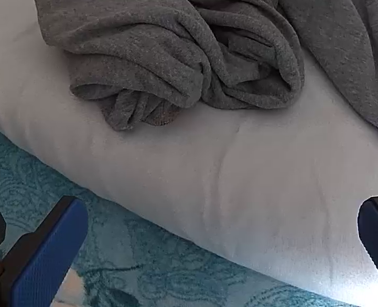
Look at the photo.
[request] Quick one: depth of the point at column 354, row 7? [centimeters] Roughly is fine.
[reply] ~19 cm.
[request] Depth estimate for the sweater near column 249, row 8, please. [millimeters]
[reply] ~189 mm.
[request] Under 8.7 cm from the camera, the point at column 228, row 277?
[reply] No.
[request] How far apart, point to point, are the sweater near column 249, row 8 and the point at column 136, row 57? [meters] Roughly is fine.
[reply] ~0.08 m.
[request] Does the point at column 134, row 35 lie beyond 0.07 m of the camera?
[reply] Yes.
